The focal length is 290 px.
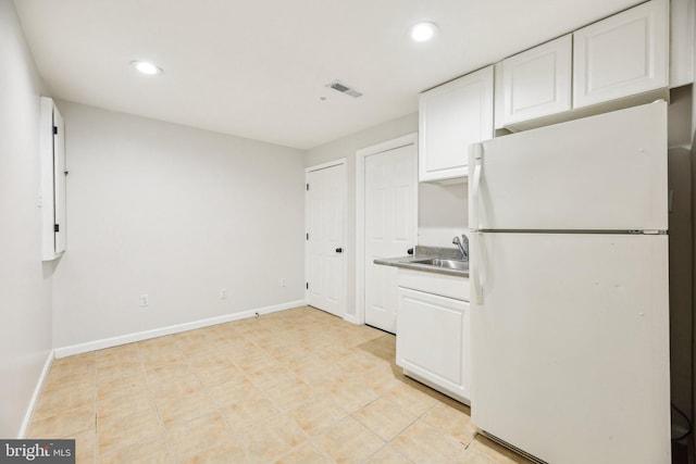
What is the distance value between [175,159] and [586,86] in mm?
3718

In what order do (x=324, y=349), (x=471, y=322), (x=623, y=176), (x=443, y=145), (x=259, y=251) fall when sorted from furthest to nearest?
(x=259, y=251), (x=324, y=349), (x=443, y=145), (x=471, y=322), (x=623, y=176)

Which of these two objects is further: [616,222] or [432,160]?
[432,160]

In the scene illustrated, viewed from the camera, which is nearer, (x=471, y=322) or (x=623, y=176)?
(x=623, y=176)

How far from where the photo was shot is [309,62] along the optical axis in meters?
2.09

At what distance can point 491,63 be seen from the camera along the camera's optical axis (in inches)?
81.0

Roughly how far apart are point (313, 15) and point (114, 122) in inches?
100

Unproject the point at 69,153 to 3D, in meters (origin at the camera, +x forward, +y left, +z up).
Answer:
(2.75, 2.62, 0.74)

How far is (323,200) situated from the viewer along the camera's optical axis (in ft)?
13.7

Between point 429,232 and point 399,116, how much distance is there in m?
1.28

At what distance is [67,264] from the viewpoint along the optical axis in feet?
9.01

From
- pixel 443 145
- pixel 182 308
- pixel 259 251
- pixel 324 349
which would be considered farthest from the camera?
pixel 259 251

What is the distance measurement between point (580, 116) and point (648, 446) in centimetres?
173

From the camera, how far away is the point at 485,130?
2066 mm

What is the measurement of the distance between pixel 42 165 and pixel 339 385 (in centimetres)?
280

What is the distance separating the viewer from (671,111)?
62.2 inches

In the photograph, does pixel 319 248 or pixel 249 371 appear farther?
pixel 319 248

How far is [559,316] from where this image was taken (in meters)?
1.37

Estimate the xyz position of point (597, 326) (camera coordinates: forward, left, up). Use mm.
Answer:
(1273, -1086, -412)

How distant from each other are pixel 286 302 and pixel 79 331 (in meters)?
2.24

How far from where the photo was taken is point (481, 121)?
208 centimetres

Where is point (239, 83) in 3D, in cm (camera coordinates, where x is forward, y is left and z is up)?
(239, 89, 122)

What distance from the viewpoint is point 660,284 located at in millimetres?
1156
